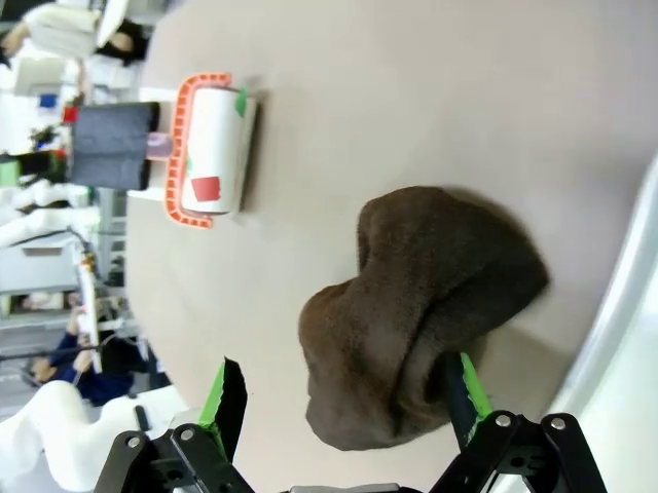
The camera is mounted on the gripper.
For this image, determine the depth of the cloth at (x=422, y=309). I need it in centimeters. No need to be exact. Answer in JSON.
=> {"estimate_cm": 15}
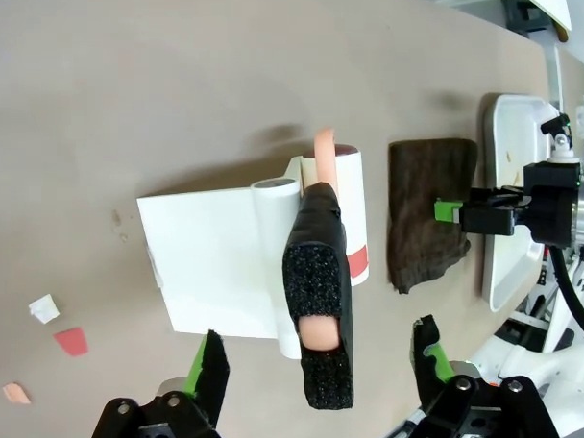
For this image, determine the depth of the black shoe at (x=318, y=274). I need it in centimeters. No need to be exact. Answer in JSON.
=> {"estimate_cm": 12}
